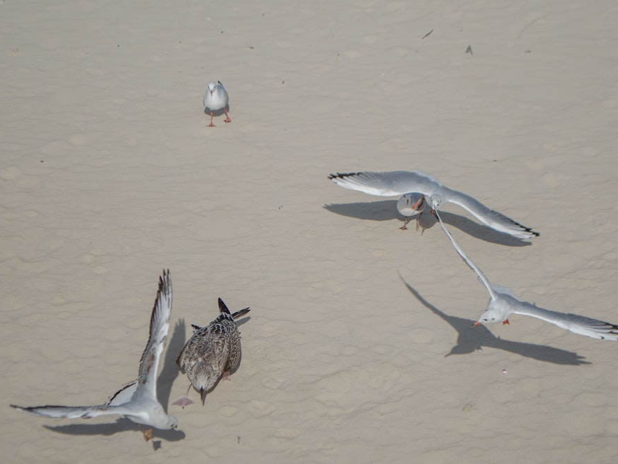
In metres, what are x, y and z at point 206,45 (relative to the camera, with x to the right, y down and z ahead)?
(-2.08, -3.75, 12.73)

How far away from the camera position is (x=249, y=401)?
580 cm

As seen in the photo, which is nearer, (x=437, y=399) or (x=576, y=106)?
(x=437, y=399)

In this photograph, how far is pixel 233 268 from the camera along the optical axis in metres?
7.44

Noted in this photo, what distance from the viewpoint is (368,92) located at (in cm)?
1123

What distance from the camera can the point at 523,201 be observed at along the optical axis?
335 inches

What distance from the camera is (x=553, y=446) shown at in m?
5.21

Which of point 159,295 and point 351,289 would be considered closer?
point 159,295

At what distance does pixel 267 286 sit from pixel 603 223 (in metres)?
4.40

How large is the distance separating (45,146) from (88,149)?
2.19 feet

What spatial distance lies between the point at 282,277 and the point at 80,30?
28.5 feet

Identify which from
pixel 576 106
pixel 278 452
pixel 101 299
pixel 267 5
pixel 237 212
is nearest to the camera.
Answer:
pixel 278 452

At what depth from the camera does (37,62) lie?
12.1 meters

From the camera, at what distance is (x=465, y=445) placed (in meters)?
5.28

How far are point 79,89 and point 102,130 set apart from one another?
5.11 feet

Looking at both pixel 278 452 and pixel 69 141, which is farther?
pixel 69 141

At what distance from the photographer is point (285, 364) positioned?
6173 mm

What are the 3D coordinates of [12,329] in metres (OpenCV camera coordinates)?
(-3.09, 1.02, 6.63)

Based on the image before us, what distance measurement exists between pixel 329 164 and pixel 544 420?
5093 millimetres

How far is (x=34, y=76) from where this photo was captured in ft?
38.3

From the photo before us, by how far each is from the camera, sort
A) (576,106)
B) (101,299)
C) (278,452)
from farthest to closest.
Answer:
1. (576,106)
2. (101,299)
3. (278,452)

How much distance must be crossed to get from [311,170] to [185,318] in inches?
136

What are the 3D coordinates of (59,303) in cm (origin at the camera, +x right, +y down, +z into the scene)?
(-275, 78, 698)
